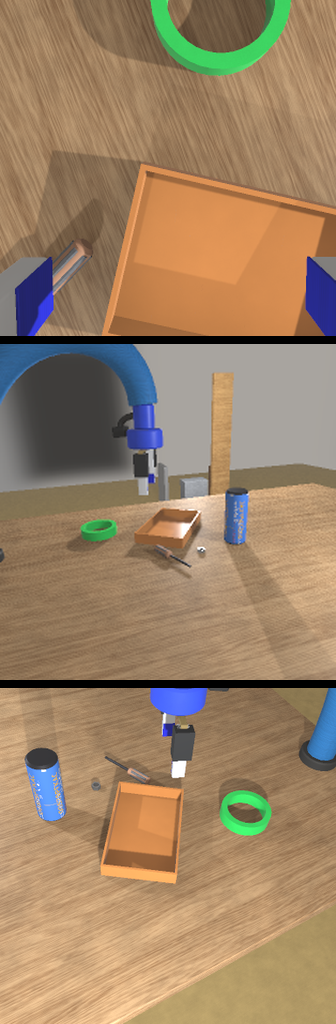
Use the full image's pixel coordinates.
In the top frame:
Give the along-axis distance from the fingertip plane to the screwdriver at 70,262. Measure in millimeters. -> Around 119 mm forward.
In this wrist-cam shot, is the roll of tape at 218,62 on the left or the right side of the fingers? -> That's right.
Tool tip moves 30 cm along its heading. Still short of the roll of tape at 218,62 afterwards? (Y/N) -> N
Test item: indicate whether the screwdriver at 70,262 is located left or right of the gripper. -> Going by the photo, left.
